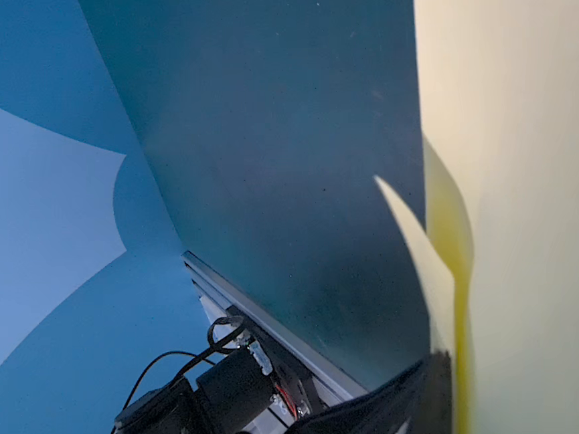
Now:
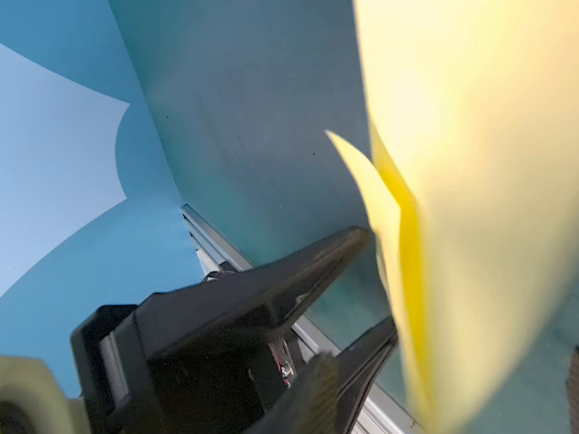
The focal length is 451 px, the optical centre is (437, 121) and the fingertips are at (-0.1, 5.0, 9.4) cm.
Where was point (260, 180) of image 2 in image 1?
[267, 220]
